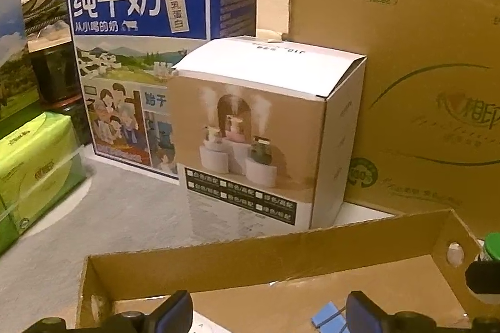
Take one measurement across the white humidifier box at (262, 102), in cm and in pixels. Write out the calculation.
Actual size: about 15.1 cm
Opposite edges: (245, 210), (272, 41)
Size in the image = sqrt((272 - 245)^2 + (210 - 41)^2) = 171 px
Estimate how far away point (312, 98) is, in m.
0.234
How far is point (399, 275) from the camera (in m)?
0.348
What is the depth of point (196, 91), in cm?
26.8
